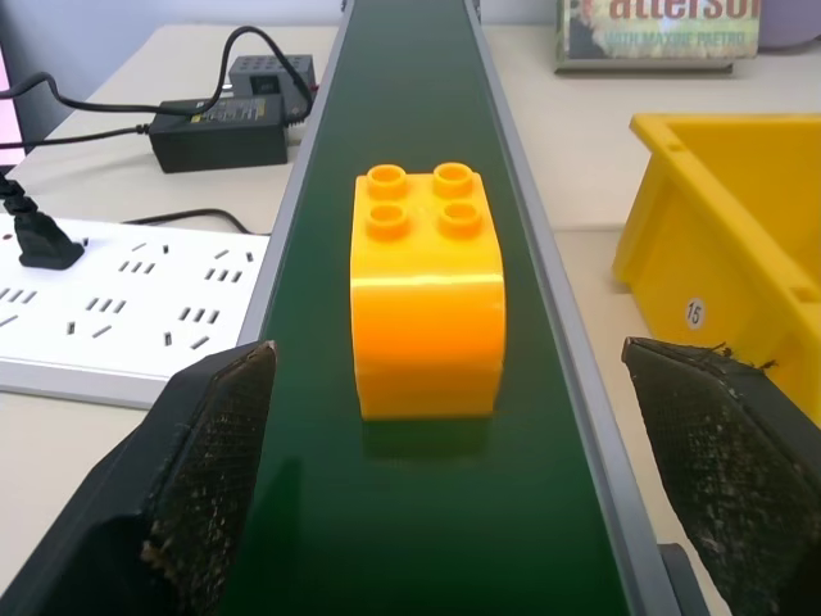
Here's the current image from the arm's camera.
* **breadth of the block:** 0.032 m.
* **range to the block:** 0.106 m.
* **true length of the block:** 0.063 m.
